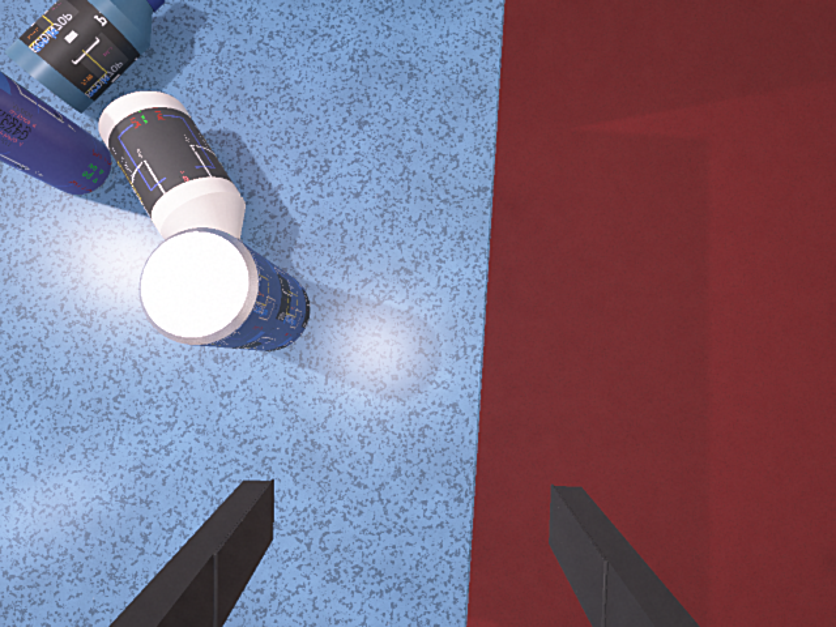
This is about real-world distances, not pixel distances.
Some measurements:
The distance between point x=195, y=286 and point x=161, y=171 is 0.123 meters.
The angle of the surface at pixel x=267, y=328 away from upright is 0°.
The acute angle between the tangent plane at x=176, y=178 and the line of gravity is 79°.
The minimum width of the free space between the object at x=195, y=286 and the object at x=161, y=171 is 0.005 meters.
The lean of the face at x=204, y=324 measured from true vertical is 90°.
